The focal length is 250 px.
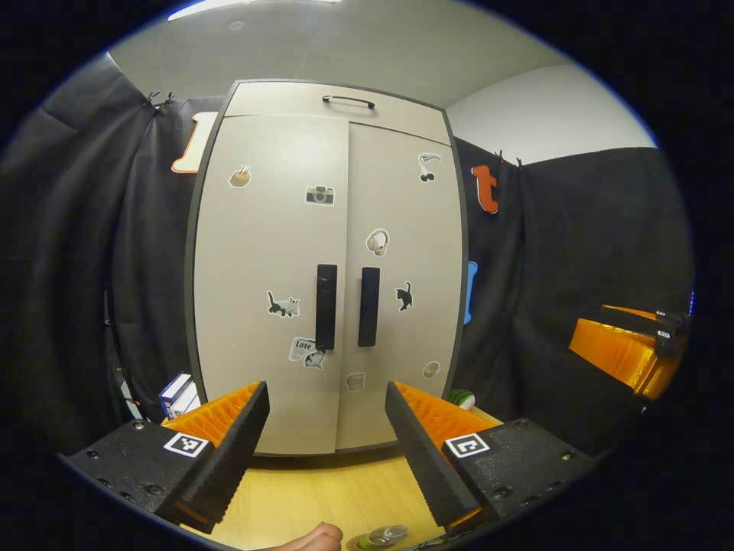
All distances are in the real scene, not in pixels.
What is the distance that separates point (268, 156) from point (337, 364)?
0.417 m

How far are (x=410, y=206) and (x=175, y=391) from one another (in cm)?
70.1

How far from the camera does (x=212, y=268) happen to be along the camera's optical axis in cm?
32.4

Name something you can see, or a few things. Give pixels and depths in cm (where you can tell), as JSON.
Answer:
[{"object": "pale cabinet", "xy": [269, 229], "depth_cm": 34.3}, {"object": "wooden table", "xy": [315, 490]}, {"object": "round coaster", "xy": [353, 544]}]

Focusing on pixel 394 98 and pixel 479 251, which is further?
pixel 479 251

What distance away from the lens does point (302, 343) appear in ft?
1.205

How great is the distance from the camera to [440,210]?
0.445 meters

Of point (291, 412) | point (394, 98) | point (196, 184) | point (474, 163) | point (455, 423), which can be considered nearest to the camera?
point (455, 423)

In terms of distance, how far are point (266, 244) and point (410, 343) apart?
31.8 cm

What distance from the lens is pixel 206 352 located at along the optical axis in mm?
322

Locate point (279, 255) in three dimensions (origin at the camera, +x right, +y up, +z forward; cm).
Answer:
(-13.0, 3.5, 34.7)

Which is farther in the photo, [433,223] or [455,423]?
[433,223]

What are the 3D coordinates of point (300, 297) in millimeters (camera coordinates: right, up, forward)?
(-101, -38, 361)

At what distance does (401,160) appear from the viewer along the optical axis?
1.376 ft

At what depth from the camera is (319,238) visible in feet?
1.201

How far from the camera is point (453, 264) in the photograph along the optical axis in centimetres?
45.9

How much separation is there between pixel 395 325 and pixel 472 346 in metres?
0.732

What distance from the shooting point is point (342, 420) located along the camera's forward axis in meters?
0.402
